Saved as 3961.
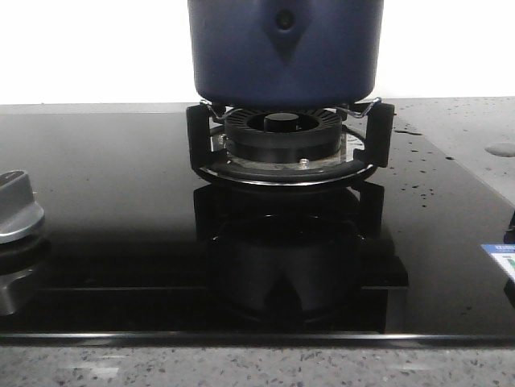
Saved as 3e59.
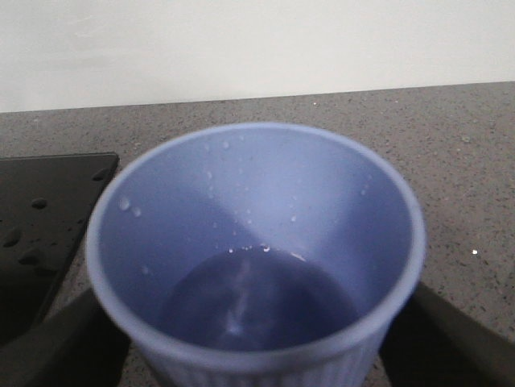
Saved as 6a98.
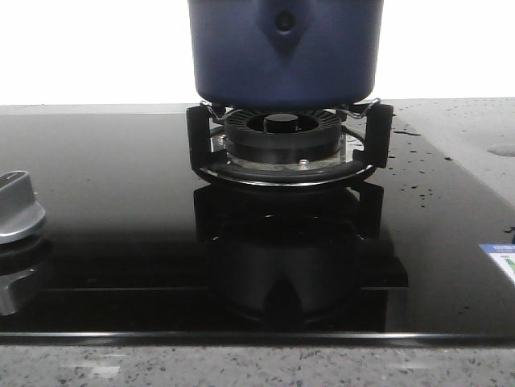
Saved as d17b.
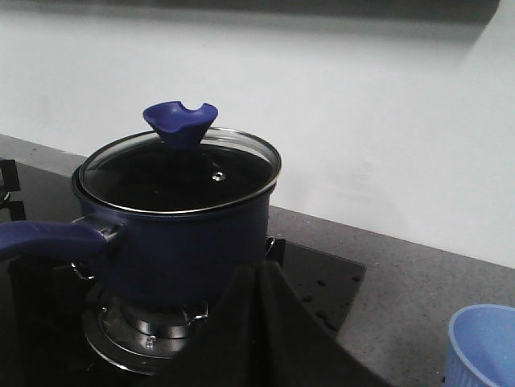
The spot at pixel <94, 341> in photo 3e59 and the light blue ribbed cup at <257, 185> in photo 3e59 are 8.3 centimeters apart.
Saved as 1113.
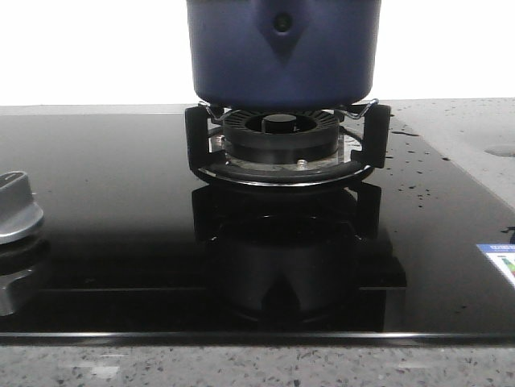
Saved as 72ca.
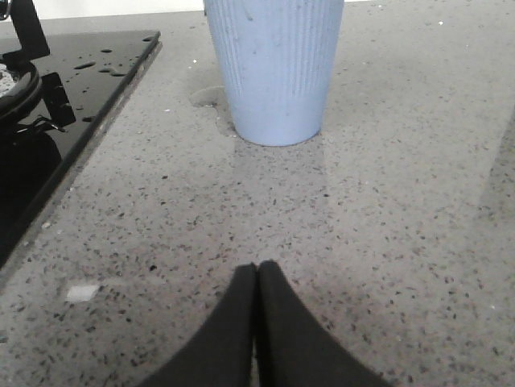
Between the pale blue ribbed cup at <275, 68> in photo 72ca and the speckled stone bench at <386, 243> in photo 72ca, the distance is 10.1 centimeters.
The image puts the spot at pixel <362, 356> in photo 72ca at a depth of 13.2 centimeters.
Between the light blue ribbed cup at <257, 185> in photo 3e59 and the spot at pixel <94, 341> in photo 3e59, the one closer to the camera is the spot at pixel <94, 341> in photo 3e59.
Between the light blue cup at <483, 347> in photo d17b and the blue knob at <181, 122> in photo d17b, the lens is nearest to the light blue cup.
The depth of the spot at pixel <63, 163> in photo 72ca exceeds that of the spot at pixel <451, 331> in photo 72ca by 8.7 centimeters.
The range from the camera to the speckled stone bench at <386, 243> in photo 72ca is 17.1 centimeters.
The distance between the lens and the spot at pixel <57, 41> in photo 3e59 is 37.6 centimeters.
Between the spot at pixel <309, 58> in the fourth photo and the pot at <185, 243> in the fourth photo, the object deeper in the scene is the spot at pixel <309, 58> in the fourth photo.
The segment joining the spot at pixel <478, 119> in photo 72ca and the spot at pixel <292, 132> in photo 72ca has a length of 12.0 centimeters.
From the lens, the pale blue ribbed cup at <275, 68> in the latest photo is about 20.1 centimeters away.
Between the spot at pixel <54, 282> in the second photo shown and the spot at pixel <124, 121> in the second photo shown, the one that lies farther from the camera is the spot at pixel <124, 121> in the second photo shown.
